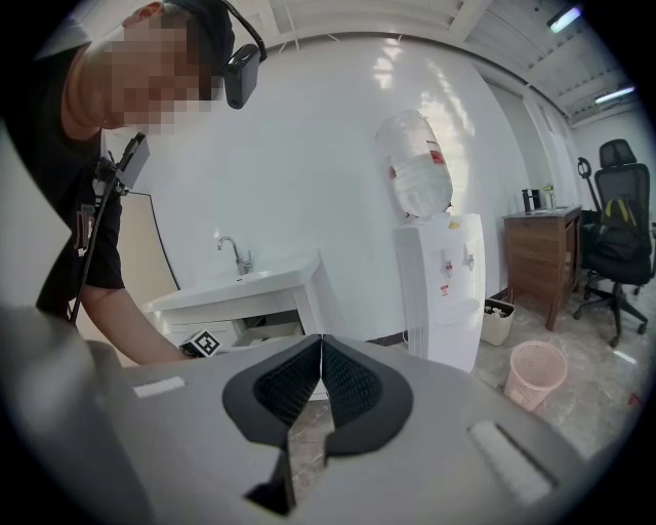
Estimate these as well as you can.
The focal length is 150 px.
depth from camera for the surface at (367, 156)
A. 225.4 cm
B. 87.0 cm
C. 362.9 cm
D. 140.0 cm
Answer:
B
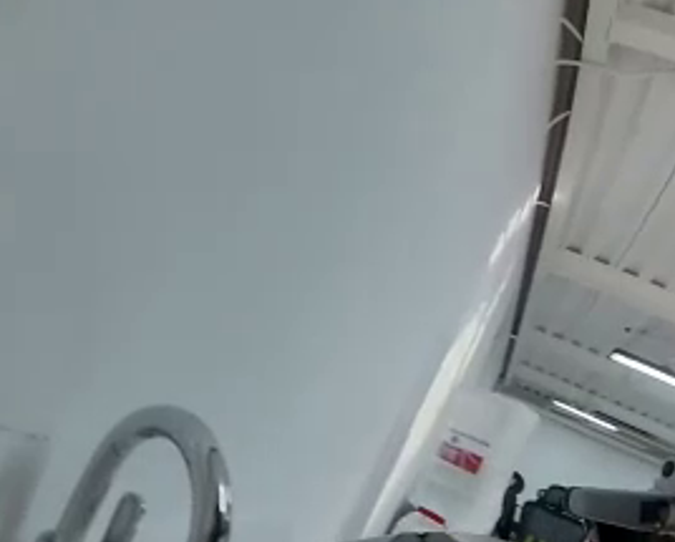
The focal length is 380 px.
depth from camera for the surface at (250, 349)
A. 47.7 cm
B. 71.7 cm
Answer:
A
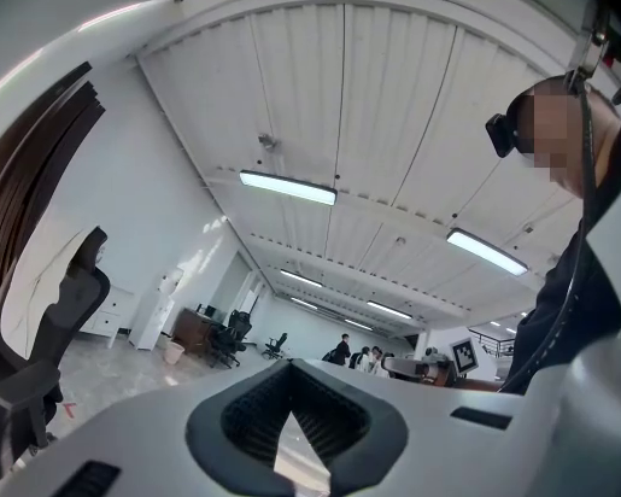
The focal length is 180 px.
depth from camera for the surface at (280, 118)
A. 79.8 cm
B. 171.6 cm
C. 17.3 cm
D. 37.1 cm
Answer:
B
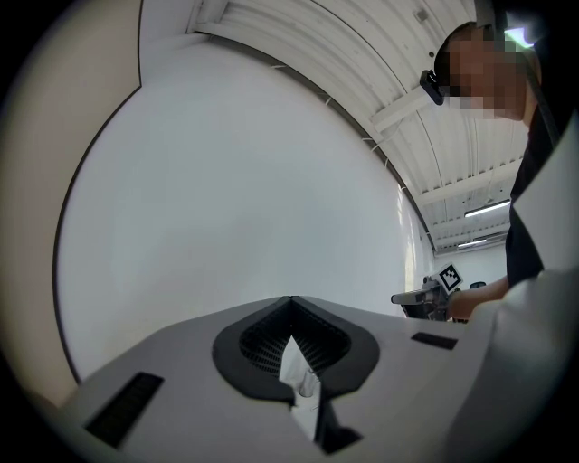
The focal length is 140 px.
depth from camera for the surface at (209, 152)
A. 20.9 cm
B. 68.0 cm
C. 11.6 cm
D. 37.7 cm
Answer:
D
